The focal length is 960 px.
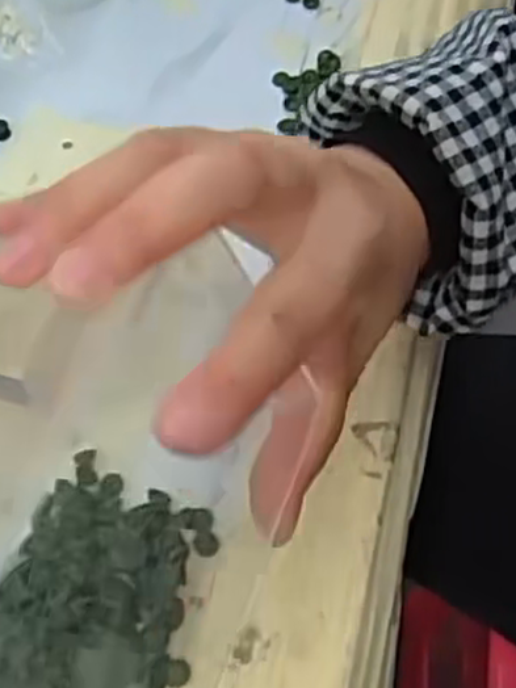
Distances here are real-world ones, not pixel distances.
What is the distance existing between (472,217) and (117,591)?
0.531ft

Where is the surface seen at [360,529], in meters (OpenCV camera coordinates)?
(0.035, 0.062, 0.330)

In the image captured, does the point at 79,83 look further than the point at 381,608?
Yes

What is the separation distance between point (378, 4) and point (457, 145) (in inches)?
7.18

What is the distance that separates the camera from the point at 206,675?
0.310m

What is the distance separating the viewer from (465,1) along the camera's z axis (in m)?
0.460

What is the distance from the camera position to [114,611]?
30.7 cm

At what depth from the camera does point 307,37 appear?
44.4cm

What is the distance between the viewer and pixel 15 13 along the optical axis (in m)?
0.455

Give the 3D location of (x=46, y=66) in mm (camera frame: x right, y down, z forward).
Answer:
(-98, -129, 435)

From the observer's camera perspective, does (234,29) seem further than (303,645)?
Yes

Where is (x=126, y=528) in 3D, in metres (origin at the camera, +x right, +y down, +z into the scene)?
(-0.043, 0.060, 0.322)

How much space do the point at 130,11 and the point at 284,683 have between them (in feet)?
1.053

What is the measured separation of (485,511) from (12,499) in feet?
1.118

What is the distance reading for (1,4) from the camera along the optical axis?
46.1cm

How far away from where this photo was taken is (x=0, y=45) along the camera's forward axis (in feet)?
1.469

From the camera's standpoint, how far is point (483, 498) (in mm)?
593

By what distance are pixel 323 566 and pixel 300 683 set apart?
37 millimetres

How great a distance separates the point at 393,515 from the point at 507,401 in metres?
0.288

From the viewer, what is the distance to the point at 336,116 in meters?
0.337
